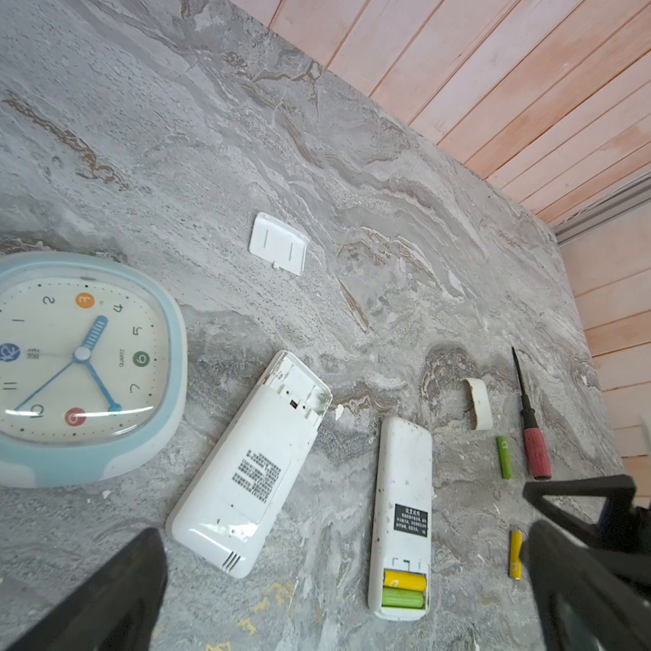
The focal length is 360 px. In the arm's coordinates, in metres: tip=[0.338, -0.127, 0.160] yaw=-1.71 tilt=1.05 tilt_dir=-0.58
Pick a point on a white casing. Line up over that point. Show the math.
White casing: pixel (219, 521)
Where the gripper would land: (187, 535)
Error right in the picture ~ 0.015 m
Error up in the picture ~ 0.006 m
Picture right, in the arm's axes = (cos(yaw), sin(yaw)) = (cos(-1.71), sin(-1.71)) = (-0.139, -0.990)
Picture up, in the arm's axes = (-sin(yaw), cos(yaw)) = (0.990, -0.139)
Move = error right * picture right + error up * picture up = 0.015 * (-0.139, -0.990) + 0.006 * (0.990, -0.139) = (0.004, -0.016) m
Target = tip + move = (0.338, -0.127) + (0.004, -0.016) = (0.342, -0.143) m
Length of the move = sqrt(0.004**2 + (-0.016)**2) = 0.016 m
Lined up to begin with (within 0.02 m)? 0.016 < 0.02, so yes
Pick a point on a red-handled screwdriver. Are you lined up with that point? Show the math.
Red-handled screwdriver: pixel (537, 455)
Where the gripper would land: (187, 535)
Error right in the picture ~ 0.391 m
Error up in the picture ~ 0.067 m
Picture right, in the arm's axes = (cos(yaw), sin(yaw)) = (cos(-1.71), sin(-1.71)) = (-0.139, -0.990)
Picture up, in the arm's axes = (-sin(yaw), cos(yaw)) = (0.990, -0.139)
Move = error right * picture right + error up * picture up = 0.391 * (-0.139, -0.990) + 0.067 * (0.990, -0.139) = (0.012, -0.396) m
Target = tip + move = (0.338, -0.127) + (0.012, -0.396) = (0.350, -0.523) m
Length of the move = sqrt(0.012**2 + (-0.396)**2) = 0.396 m
Lined up (within 0.02 m)? 0.396 >= 0.02, so no
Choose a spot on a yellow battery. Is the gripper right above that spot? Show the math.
Yellow battery: pixel (396, 579)
Where the gripper would land: (187, 535)
Error right in the picture ~ 0.152 m
Error up in the picture ~ -0.031 m
Picture right, in the arm's axes = (cos(yaw), sin(yaw)) = (cos(-1.71), sin(-1.71)) = (-0.139, -0.990)
Picture up, in the arm's axes = (-sin(yaw), cos(yaw)) = (0.990, -0.139)
Move = error right * picture right + error up * picture up = 0.152 * (-0.139, -0.990) + (-0.031) * (0.990, -0.139) = (-0.052, -0.146) m
Target = tip + move = (0.338, -0.127) + (-0.052, -0.146) = (0.286, -0.273) m
Length of the move = sqrt((-0.052)**2 + (-0.146)**2) = 0.155 m
Lined up (within 0.02 m)? 0.155 >= 0.02, so no
